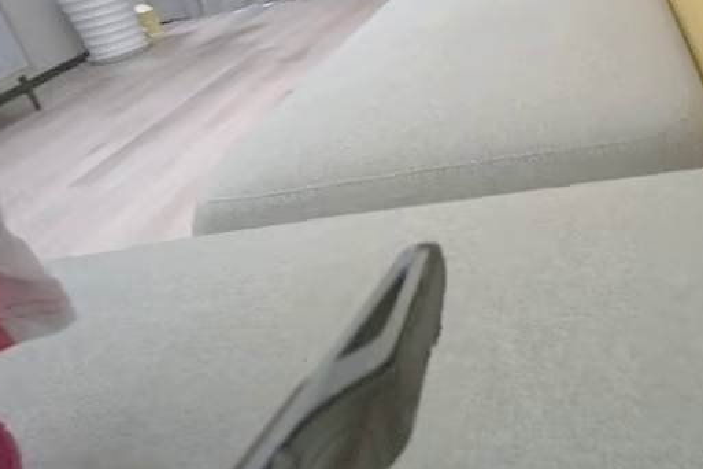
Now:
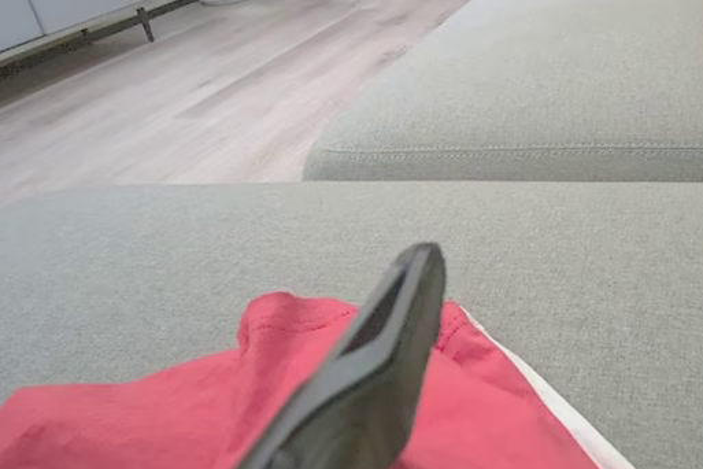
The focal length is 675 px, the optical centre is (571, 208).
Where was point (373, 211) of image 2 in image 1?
[252, 260]
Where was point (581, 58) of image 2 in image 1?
[470, 71]
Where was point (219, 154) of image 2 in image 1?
[121, 218]
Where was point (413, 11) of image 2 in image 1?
[314, 44]
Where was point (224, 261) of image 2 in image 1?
[90, 337]
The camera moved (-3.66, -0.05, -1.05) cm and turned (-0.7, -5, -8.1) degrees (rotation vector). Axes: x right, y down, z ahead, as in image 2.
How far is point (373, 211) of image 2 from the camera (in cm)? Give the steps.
In image 1: (252, 260)
Lens distortion: small
Without the rotation = (252, 260) rotated by (0.7, 5, 8.1) degrees = (318, 210)
Disparity in x = 318 − 373 = -55 px
Pixels from centre = 318 − 571 = -253 px
Depth = (focal length × move right − pixels from centre × move ahead) ÷ disparity = (675 × (-3.66) − (-253) × (-1.05)) ÷ (-55) = (-2470.5 − 265.65) ÷ (-55) = -2736.15 ÷ (-55) = 49.7 cm
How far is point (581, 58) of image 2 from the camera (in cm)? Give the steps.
In image 1: (470, 71)
Lens distortion: small
Without the rotation = (470, 71) rotated by (0.7, 5, 8.1) degrees = (550, 55)
Disparity in x = 550 − 581 = -31 px
Pixels from centre = 550 − 571 = -21 px
Depth = (focal length × move right − pixels from centre × move ahead) ÷ disparity = (675 × (-3.66) − (-21) × (-1.05)) ÷ (-31) = (-2470.5 − 22.05) ÷ (-31) = -2492.55 ÷ (-31) = 80.4 cm
